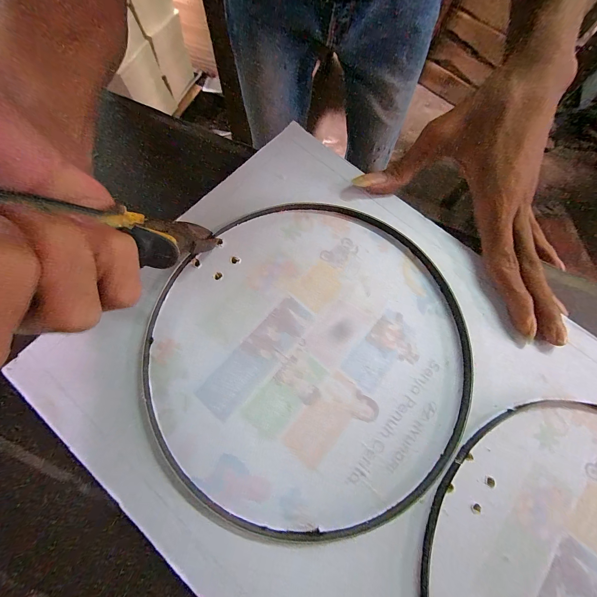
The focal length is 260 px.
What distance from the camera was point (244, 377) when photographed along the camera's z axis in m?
0.161

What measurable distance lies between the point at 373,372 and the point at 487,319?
0.295ft

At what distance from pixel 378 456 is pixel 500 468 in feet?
0.238

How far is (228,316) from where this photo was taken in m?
0.170

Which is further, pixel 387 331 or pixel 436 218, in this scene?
pixel 436 218

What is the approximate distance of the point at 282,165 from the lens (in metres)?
0.203

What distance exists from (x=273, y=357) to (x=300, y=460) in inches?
2.36

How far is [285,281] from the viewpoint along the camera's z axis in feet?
0.587

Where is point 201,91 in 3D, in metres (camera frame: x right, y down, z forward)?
(-0.432, -0.919, 1.159)

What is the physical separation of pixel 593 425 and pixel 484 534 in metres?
0.098

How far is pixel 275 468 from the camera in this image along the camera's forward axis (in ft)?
0.483

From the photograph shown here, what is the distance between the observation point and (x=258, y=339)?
6.60 inches

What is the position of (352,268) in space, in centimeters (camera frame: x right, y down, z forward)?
(3.9, -2.2, 18.5)

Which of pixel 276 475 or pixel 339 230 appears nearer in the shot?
pixel 276 475

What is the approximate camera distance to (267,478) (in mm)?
146

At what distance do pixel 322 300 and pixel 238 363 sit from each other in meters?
0.068

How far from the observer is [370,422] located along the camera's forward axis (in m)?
0.158

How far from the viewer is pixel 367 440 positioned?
0.155 meters

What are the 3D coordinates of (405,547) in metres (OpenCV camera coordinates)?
(0.058, 0.134, 0.140)

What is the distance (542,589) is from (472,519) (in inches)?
1.74
